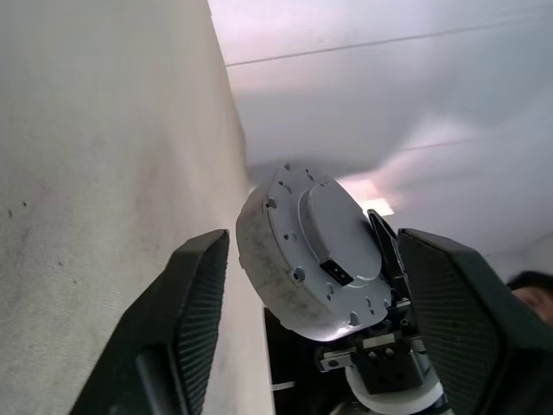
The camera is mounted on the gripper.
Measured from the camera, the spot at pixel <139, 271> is 6.3 in away.
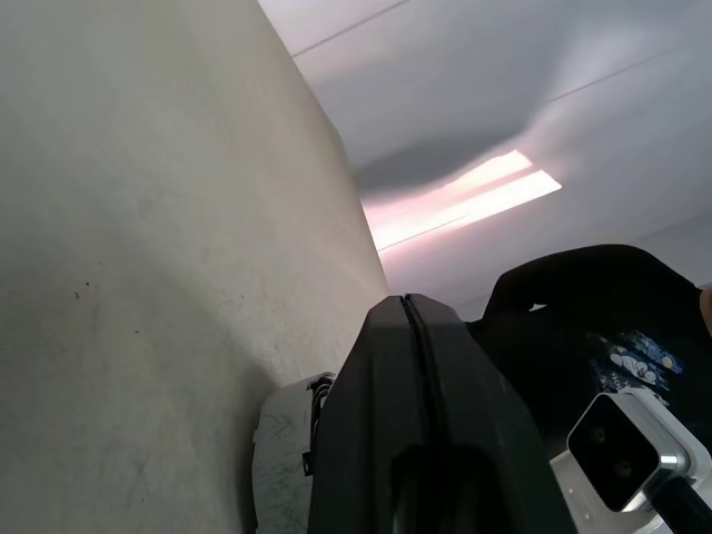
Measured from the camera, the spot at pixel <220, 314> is 7.6 in away.
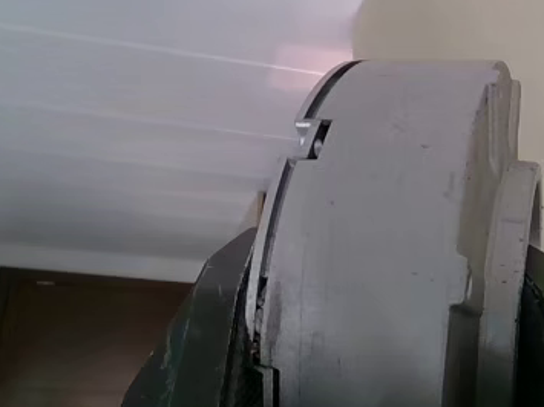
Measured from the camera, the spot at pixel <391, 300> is 2.7 in away.
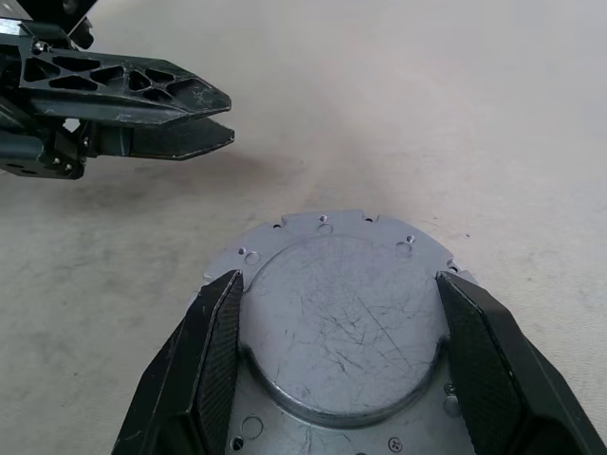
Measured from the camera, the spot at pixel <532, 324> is 5.3 in away.
